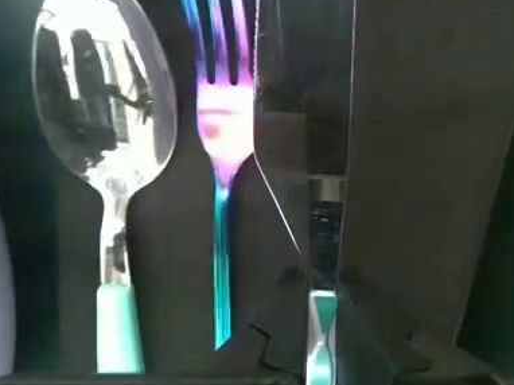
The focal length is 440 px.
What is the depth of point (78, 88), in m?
0.117
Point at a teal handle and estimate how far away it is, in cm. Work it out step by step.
Pixel: (117, 325)
Opposite edges: (97, 328), (139, 328)
Apparent span = 139 - 97 = 42 px
Actual span ≈ 1.3 cm
Depth = focal length × actual span / apparent span = 440 × 1.3 / 42 = 13.6 cm
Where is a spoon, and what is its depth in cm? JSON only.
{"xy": [105, 92], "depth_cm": 11.7}
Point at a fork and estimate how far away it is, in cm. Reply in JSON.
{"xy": [225, 96], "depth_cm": 11.5}
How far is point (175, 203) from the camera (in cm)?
12.8
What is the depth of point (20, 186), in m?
0.139
